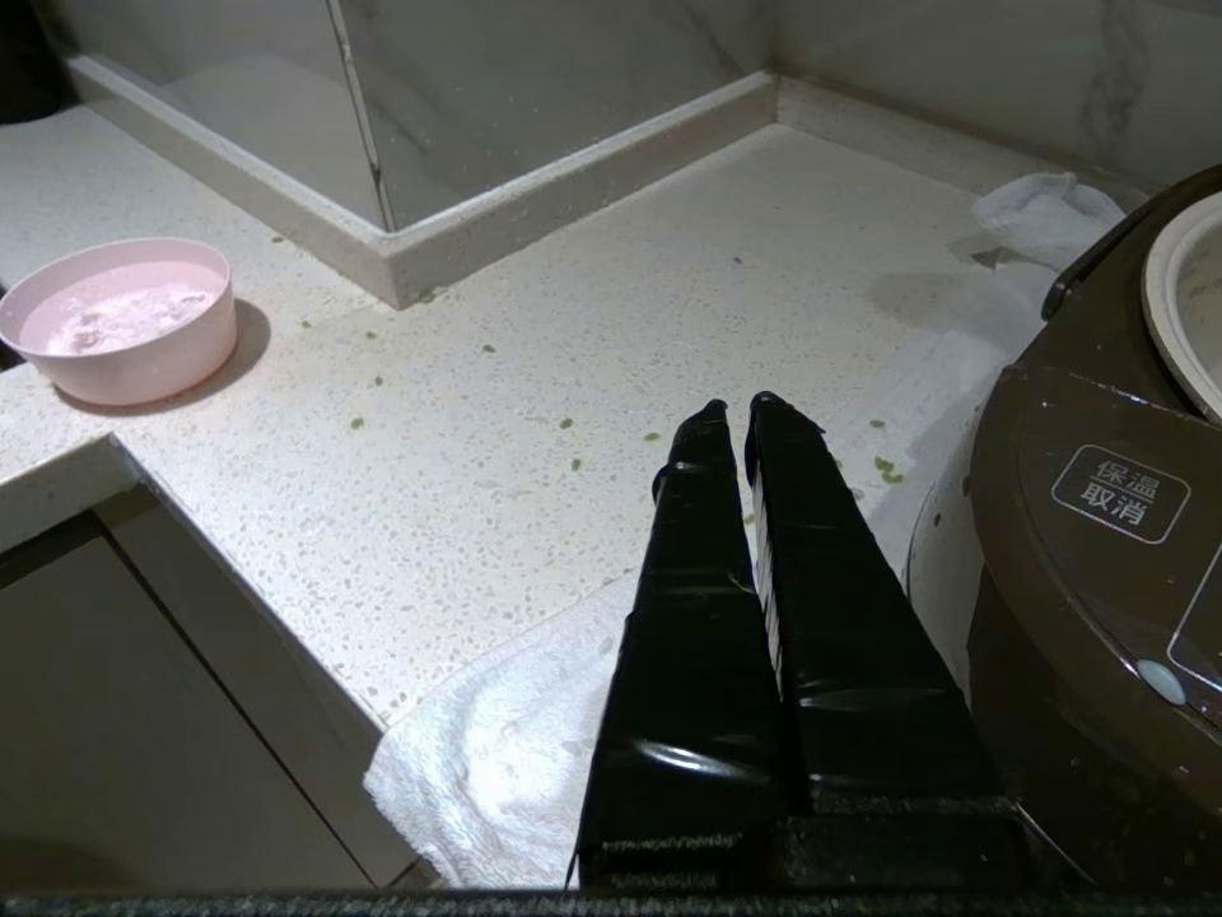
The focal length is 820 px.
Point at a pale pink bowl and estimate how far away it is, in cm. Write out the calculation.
Pixel: (153, 367)
Edge pixels: (11, 346), (233, 301)
Span in pixels = √((233 - 11)² + (346 - 301)²) = 227 px
Actual span ≈ 11.7 cm
Distance = focal length · actual span / span in pixels = 820 · 11.7 / 227 = 42.3 cm
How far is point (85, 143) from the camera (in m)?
0.674
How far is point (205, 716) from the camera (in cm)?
61.2
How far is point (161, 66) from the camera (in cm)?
60.0
